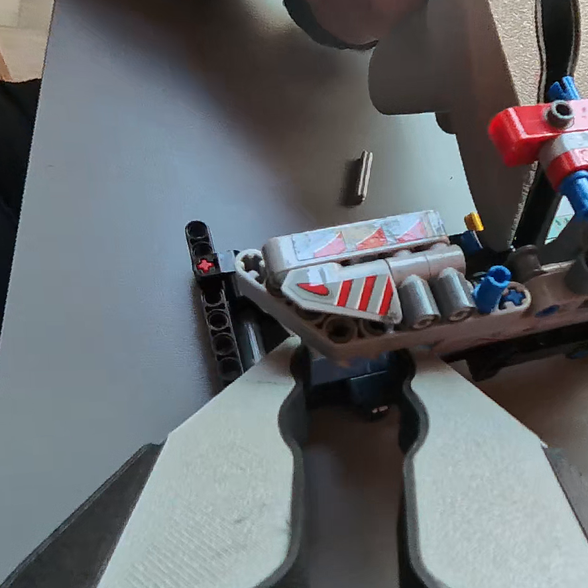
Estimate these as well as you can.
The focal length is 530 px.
If I drew a straight line from the spot at pixel (331, 524) to the small loose axle near (365, 177), how long would it be? [centimeters] Digits only.
Answer:
13.0
What's the camera's distance to the small loose axle near (365, 177)? [centimeters] Digits only.
Answer:
21.3
What's the range from the camera to the spot at pixel (129, 416)? [centimeters] Digits only.
Answer:
15.9
